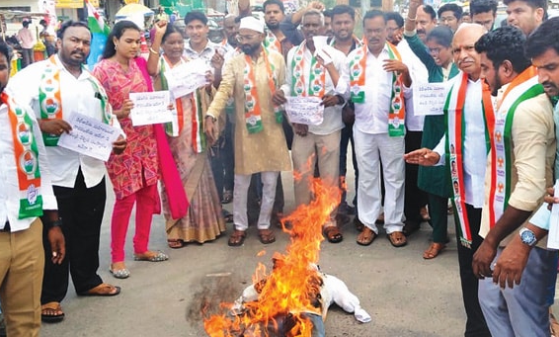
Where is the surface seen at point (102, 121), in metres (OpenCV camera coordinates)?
(-1.36, -0.36, 4.82)

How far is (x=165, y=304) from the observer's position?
491 centimetres

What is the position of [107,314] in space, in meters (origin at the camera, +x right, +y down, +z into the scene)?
(-1.31, 1.12, 4.80)

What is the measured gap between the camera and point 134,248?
19.5 feet

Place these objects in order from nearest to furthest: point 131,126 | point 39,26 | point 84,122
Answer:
point 84,122
point 131,126
point 39,26

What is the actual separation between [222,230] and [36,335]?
3114mm

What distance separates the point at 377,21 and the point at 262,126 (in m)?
1.53

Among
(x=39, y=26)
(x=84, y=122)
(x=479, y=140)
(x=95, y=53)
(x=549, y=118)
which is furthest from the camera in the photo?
(x=39, y=26)

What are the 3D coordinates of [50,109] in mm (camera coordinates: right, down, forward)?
(-1644, -427, 4540)

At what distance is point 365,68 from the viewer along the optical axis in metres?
5.91

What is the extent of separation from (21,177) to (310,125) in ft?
11.0

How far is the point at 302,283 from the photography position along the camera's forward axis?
4.01 meters

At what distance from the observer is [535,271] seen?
288 centimetres

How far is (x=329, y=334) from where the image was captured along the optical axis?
4.19 meters

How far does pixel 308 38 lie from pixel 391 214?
210 cm

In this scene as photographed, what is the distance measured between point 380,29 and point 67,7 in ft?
90.4

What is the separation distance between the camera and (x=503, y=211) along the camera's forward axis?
9.81 ft

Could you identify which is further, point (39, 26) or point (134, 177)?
point (39, 26)

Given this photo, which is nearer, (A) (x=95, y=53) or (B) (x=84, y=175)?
(B) (x=84, y=175)

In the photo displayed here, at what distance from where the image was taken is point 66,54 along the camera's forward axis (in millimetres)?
4648

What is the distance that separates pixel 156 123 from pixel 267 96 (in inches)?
47.7

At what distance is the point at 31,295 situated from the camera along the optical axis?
3.44 metres

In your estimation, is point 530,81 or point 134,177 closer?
point 530,81
